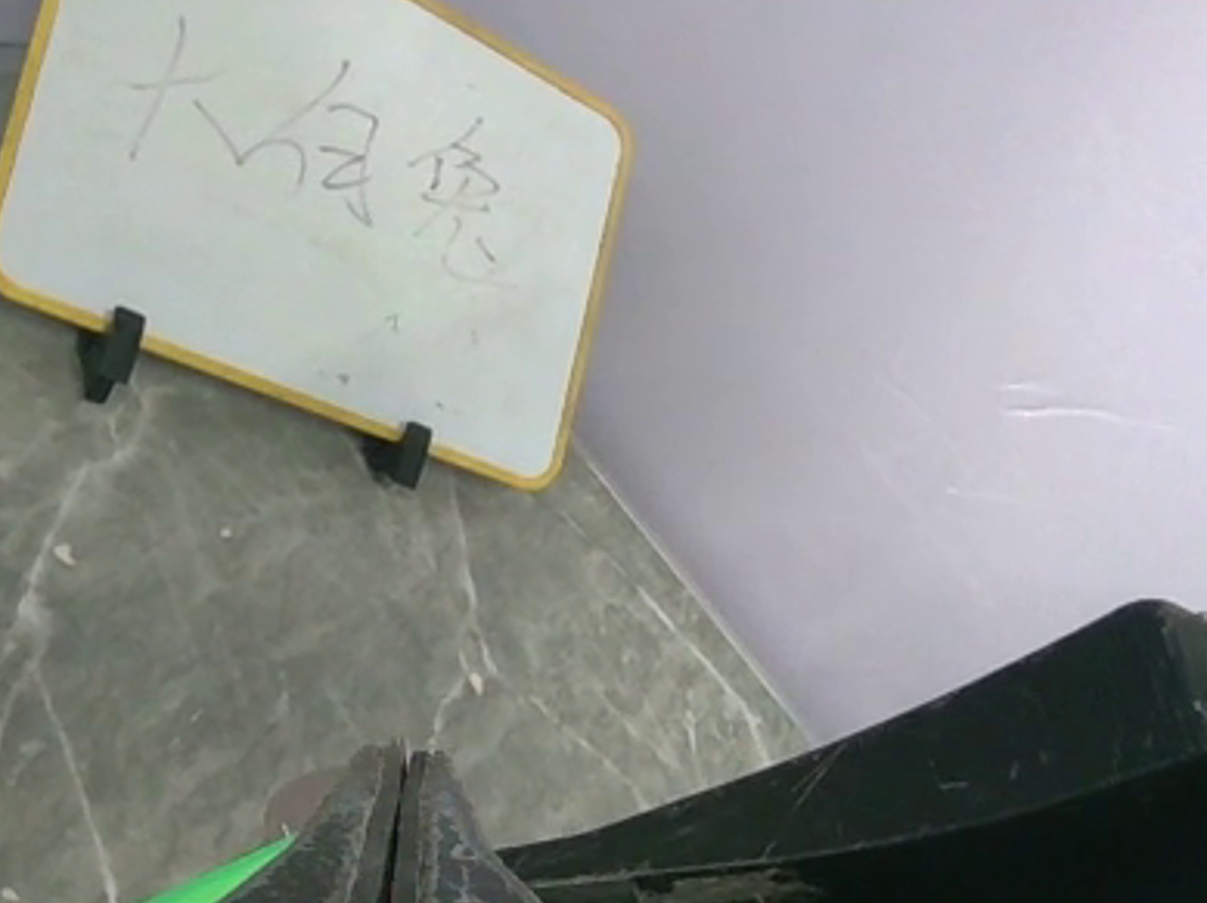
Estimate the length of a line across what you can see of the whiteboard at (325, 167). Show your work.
Real span: about 29.5 cm
Opposite edges: (30, 57), (603, 271)
Span in pixels = sqrt((603 - 30)^2 + (271 - 57)^2) = 612 px
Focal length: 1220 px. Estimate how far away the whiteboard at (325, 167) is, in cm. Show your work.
Distance from the camera = focal length * real span / span in pixels = 1220 * 29.5 / 612 = 58.8 cm
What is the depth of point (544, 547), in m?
0.652
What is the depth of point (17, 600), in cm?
44.7
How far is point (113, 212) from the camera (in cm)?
50.9
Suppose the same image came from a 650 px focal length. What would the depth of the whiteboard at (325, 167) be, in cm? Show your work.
Distance from the camera = focal length * real span / span in pixels = 650 * 29.5 / 612 = 31.3 cm
